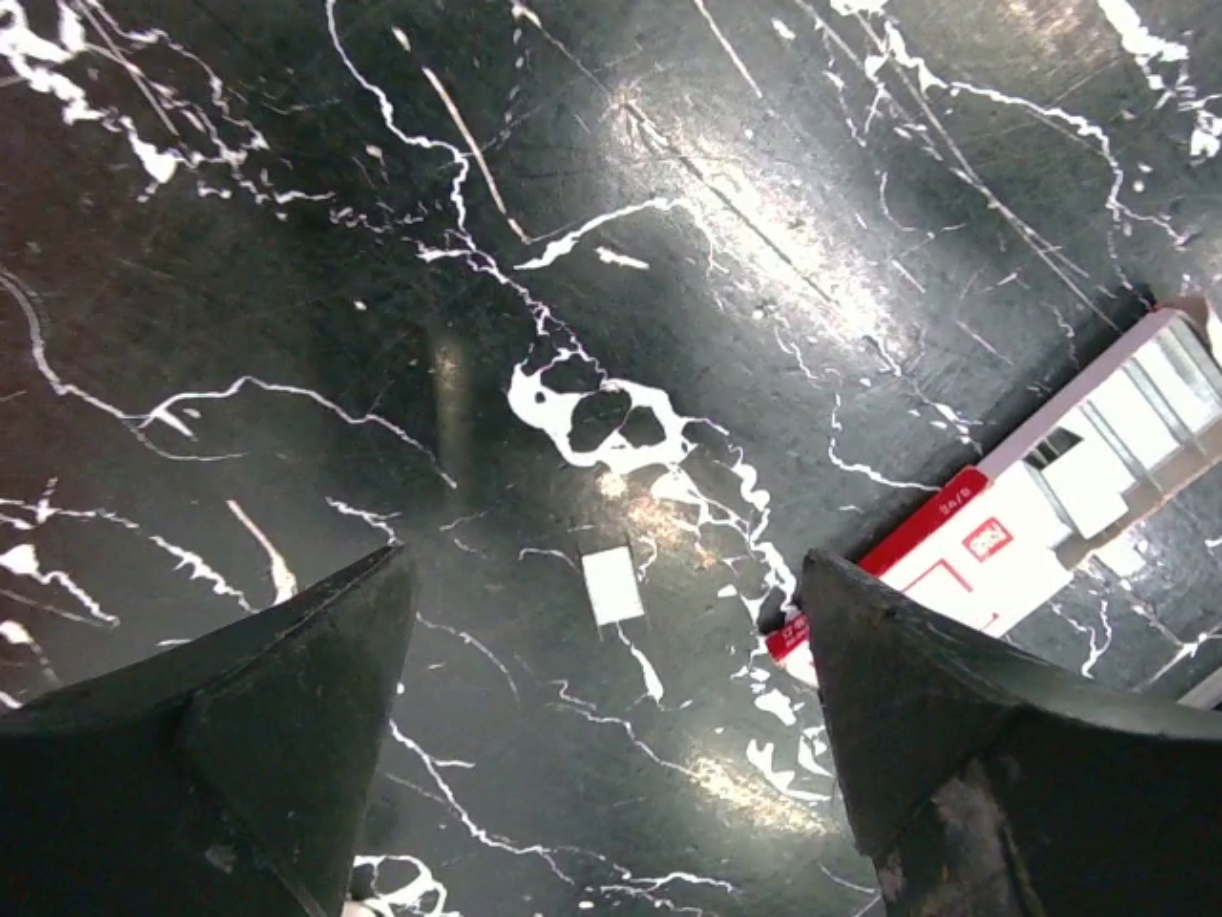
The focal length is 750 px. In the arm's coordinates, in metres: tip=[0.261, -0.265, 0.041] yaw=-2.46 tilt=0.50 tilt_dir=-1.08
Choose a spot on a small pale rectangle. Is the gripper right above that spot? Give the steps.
Small pale rectangle: at (608, 572)
Spot straight below the gripper: (593, 502)
Error right in the image: about 0.003 m
Error up in the image: about -0.020 m
Image right, in the arm's axes = (cos(yaw), sin(yaw)) = (cos(-2.46), sin(-2.46)) = (-0.777, -0.630)
Image up, in the arm's axes = (-sin(yaw), cos(yaw)) = (0.630, -0.777)
Move = error right * image right + error up * image up = 0.003 * (-0.777, -0.630) + (-0.020) * (0.630, -0.777) = (-0.015, 0.014) m
New position = tip + move = (0.261, -0.265) + (-0.015, 0.014) = (0.246, -0.251) m
Distance to move = sqrt((-0.015)^2 + 0.014^2) = 0.021 m
Lined up (within 0.02 m)? 0.021 >= 0.02, so no
